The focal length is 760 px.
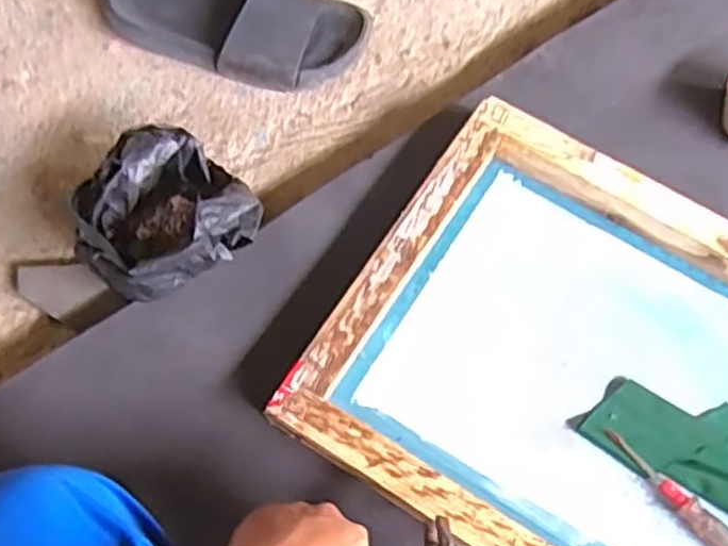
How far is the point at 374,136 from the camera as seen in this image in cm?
80.8

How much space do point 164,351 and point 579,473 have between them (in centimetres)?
36.1

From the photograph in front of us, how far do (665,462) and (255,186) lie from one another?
0.448 m

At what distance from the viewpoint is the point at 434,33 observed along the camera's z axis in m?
0.858

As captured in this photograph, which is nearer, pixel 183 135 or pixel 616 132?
pixel 183 135

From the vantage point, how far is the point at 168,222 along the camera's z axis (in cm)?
71.9

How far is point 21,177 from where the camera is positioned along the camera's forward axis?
74.7 cm

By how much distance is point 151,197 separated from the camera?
2.346 ft

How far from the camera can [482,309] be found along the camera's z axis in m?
0.705

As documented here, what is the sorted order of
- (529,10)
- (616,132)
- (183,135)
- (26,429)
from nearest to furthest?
(26,429)
(183,135)
(616,132)
(529,10)

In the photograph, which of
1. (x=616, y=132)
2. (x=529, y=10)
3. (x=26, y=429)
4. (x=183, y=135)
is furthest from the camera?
(x=529, y=10)

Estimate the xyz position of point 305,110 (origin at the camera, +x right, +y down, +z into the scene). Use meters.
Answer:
(-0.062, -0.170, 0.810)

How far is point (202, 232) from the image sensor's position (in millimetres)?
617

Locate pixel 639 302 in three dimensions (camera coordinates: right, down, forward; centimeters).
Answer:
(24.5, 2.8, 71.0)

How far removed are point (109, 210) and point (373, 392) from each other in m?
0.284

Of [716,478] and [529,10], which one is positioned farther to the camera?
[529,10]

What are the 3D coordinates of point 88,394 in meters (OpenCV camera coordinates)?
(-0.228, 0.101, 0.613)

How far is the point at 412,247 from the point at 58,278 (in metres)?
0.332

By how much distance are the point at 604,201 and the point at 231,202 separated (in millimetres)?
340

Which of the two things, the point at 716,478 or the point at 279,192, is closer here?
the point at 716,478

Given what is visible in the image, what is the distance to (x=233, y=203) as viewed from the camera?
654mm

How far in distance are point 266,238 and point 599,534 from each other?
1.235 ft

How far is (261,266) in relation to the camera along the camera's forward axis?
2.252 ft
